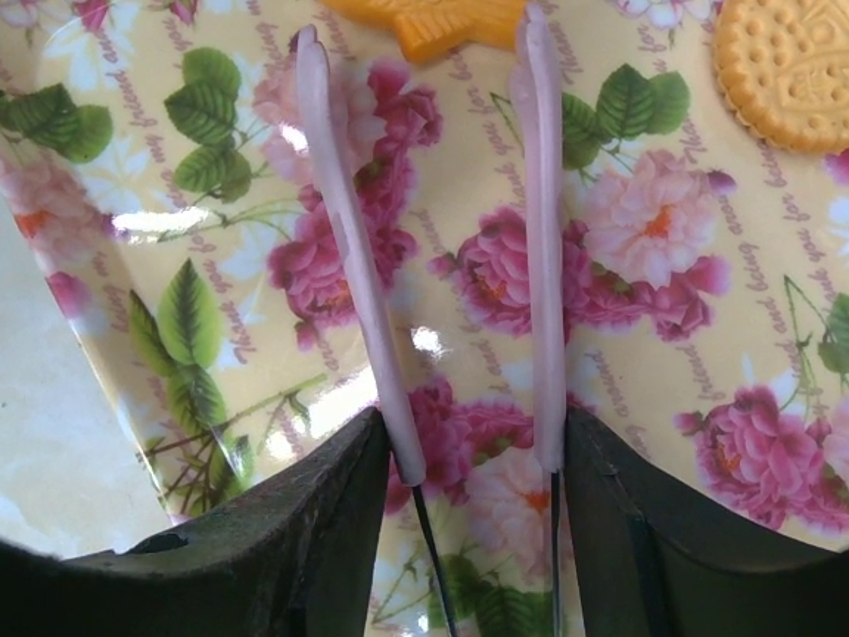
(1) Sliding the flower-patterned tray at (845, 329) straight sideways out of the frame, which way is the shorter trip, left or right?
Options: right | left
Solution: right
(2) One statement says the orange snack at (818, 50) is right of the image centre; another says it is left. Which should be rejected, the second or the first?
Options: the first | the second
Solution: the second
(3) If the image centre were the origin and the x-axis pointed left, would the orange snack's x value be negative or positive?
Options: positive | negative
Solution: negative
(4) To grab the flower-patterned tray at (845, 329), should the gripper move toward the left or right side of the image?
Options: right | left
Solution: right
